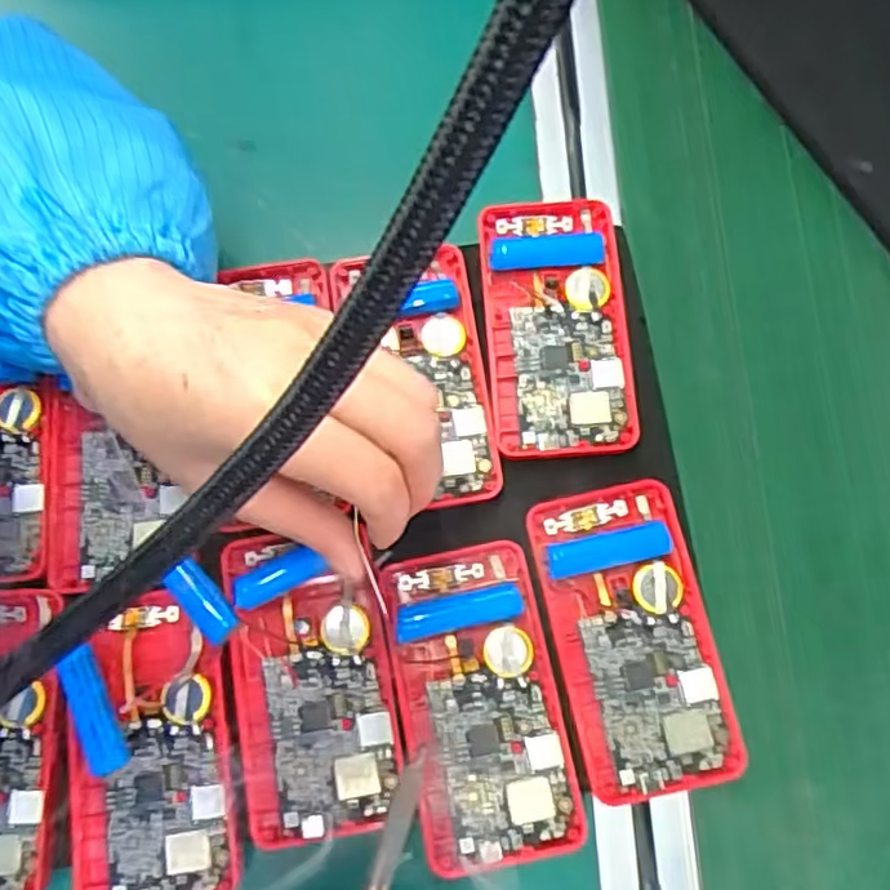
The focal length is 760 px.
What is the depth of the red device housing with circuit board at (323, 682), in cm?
31.0
